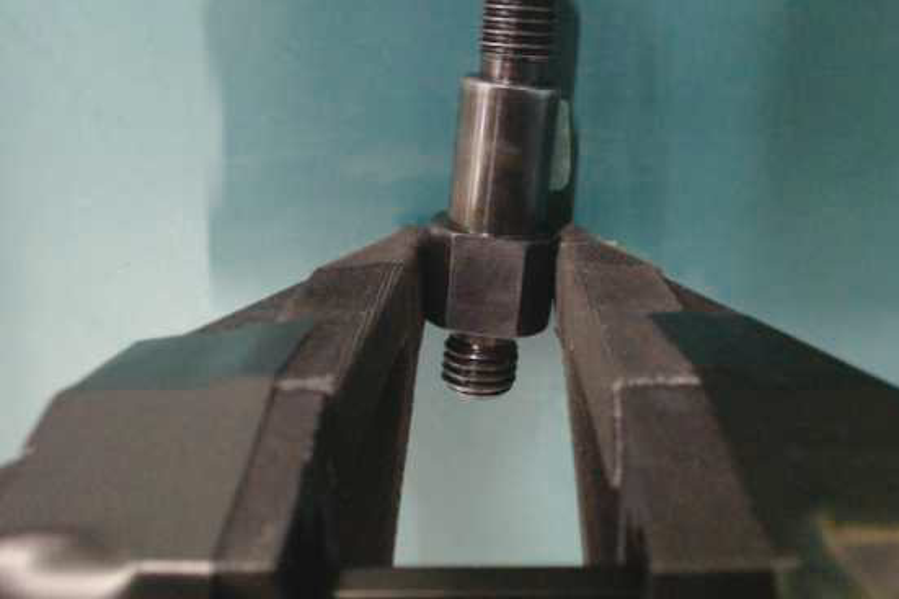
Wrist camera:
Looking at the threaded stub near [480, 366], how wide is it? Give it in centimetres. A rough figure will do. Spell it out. one centimetre
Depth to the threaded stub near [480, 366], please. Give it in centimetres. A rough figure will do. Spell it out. sixteen centimetres
